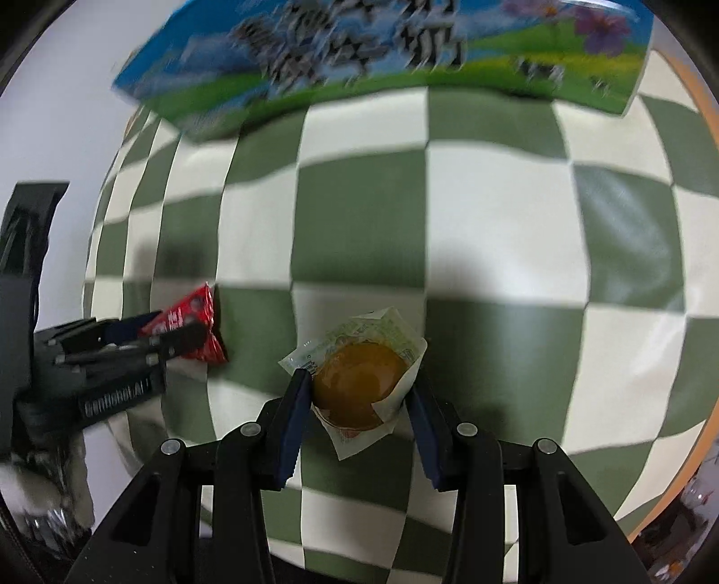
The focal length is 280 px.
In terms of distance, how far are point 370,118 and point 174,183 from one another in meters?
0.20

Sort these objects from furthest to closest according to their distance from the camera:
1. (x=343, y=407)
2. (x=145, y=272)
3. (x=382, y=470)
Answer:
(x=145, y=272) > (x=382, y=470) > (x=343, y=407)

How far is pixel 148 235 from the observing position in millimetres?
228

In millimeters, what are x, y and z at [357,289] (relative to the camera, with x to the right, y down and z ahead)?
(1, -7, 151)

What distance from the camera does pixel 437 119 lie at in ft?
0.45

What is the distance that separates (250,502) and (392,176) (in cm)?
15.8

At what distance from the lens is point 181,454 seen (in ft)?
0.21

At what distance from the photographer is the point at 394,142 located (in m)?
0.14

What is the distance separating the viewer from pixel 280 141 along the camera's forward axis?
173mm

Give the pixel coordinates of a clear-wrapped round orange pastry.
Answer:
(360, 389)

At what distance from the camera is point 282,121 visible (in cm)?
17.4

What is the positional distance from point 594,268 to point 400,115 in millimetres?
143

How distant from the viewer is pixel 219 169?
0.648 ft

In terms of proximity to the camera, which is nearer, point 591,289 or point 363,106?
point 591,289

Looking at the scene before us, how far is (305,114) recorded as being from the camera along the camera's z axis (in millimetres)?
166

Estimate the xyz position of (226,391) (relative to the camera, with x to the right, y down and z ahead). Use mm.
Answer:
(-98, 68, 190)

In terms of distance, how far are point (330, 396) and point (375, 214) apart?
0.10m

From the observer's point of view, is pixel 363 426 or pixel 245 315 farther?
pixel 245 315
